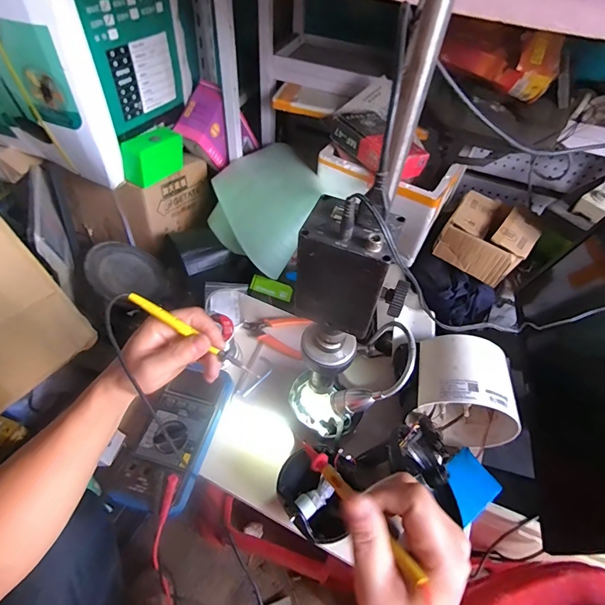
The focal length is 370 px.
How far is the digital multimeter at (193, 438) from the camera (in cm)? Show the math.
Endpoints: (198, 364), (137, 510)
Actual size ≈ 21.6 cm
Size in the image = √((198 - 137)² + (510 - 364)²) = 158 px
Depth = focal length × actual size / size in the image = 370 × 21.6 / 158 = 50.6 cm
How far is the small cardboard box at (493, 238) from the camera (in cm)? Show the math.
Endpoints: (451, 214), (526, 258)
Actual size ≈ 23.6 cm
Size in the image = √((526 - 451)² + (258 - 214)²) = 87 px
Depth = focal length × actual size / size in the image = 370 × 23.6 / 87 = 100.4 cm
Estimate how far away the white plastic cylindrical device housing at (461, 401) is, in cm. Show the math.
Endpoints: (474, 335), (474, 453)
Actual size ≈ 16.5 cm
Size in the image = 453 - 335 = 118 px
Depth = focal length × actual size / size in the image = 370 × 16.5 / 118 = 51.7 cm
